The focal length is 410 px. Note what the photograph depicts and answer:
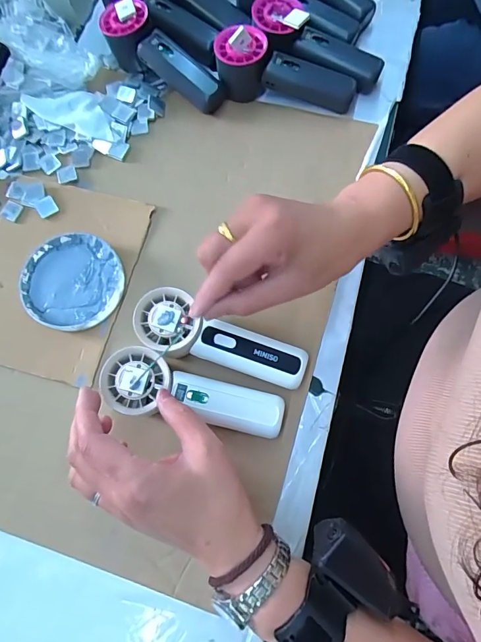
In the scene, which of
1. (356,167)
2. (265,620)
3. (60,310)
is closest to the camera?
(265,620)

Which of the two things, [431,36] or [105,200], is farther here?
[431,36]

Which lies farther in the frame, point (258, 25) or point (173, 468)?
point (258, 25)

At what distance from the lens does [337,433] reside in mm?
456

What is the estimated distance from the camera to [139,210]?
0.443 meters

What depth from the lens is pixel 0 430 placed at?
39.0 centimetres

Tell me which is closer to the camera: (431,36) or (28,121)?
(28,121)

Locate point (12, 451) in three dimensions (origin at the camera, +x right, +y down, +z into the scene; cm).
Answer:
(-21.4, 12.2, 38.3)

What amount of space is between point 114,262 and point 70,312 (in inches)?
2.61

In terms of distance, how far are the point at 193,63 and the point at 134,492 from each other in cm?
44.4

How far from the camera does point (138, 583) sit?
346 mm

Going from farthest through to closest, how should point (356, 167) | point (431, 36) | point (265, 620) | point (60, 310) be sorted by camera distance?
1. point (431, 36)
2. point (356, 167)
3. point (60, 310)
4. point (265, 620)

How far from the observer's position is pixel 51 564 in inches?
13.91

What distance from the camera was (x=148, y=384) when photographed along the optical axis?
13.56 inches

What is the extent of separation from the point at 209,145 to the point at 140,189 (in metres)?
0.095

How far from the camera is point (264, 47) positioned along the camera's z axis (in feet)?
1.405

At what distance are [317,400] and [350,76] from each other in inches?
13.92

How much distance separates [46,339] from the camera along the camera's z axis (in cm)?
41.0

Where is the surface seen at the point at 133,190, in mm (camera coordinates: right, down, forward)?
(-119, -145, 452)

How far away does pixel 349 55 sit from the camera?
17.88 inches

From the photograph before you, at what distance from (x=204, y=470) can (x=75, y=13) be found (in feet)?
1.881

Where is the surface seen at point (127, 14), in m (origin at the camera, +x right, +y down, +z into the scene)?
(-0.125, -0.340, 0.451)

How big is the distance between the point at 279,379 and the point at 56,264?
25.8 cm
